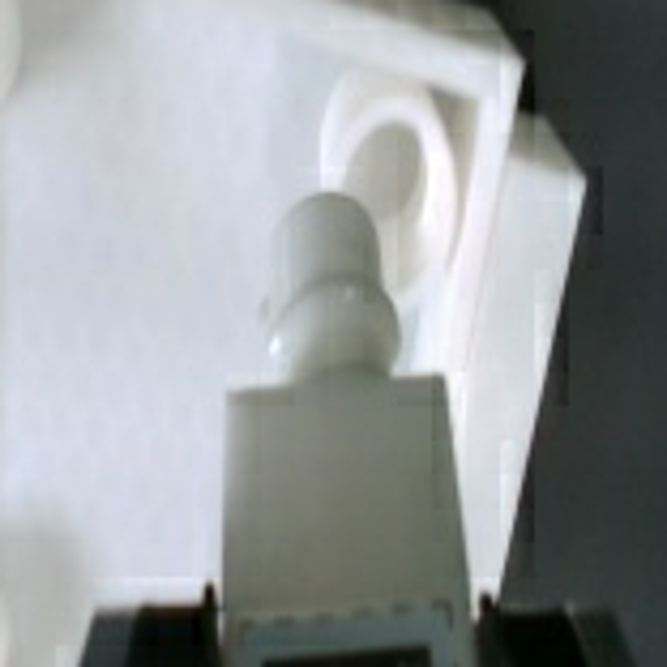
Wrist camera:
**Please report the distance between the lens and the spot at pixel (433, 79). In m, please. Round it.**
0.15 m

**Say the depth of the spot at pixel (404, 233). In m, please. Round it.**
0.18 m

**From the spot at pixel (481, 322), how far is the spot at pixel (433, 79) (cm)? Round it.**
4 cm

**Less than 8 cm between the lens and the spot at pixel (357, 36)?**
no

